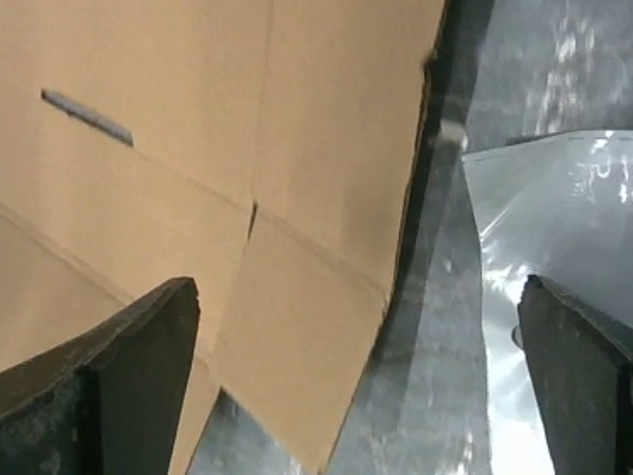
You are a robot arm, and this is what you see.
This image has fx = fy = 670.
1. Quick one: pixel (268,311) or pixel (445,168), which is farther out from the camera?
pixel (268,311)
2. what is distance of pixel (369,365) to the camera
19.1 cm
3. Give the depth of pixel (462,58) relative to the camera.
14.6 cm
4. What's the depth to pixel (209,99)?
20.3 cm
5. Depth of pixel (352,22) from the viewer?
15.9 cm
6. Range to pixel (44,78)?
26.4 cm
